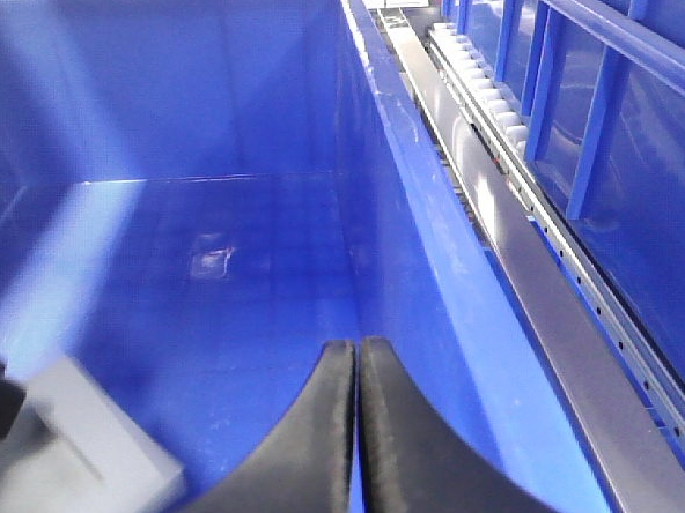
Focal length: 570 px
The depth of the block at (75, 466) is 9.1 inches.
The camera's distance to point (91, 321) comes out to 15.3 inches.
The distance of point (285, 478) from the block at (75, 466) is about 7.8 inches.
The distance of point (244, 447) from point (657, 202) is about 11.2 inches.
Comparing point (580, 21) and point (292, 371), the smaller distance from the camera belongs to point (292, 371).
In camera coordinates, point (234, 507) has a depth of 2.5 inches.
Measured point to point, point (91, 321) and point (580, 21) are 15.8 inches apart.
